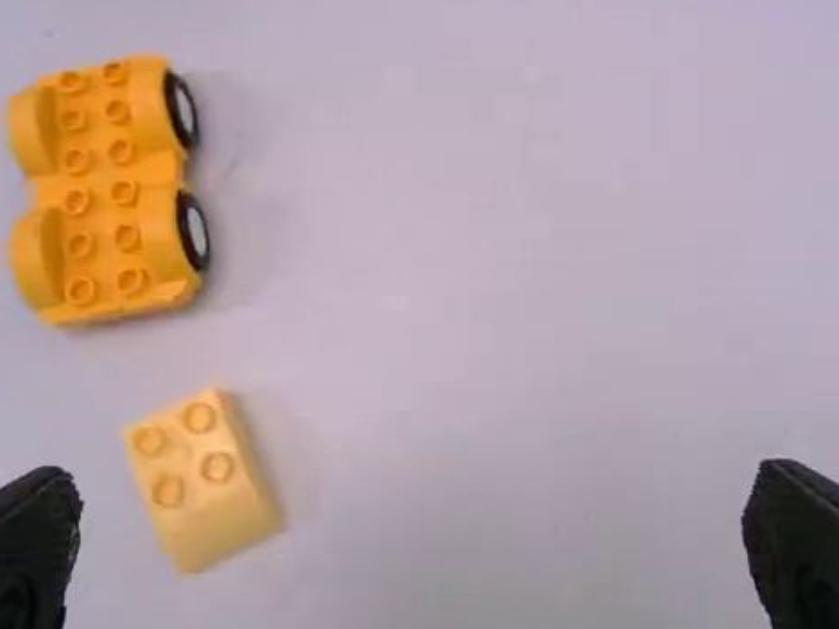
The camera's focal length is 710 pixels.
[request] What's the real length of the paler yellow block at 205,493, longest dimension? Use cm. A rough figure will do. Return JSON.
[reply] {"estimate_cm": 5}
[request] Looking at the picture, what's the actual width of the paler yellow block at 205,493? Use cm. A rough figure will do. Return JSON.
[reply] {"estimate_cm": 3}
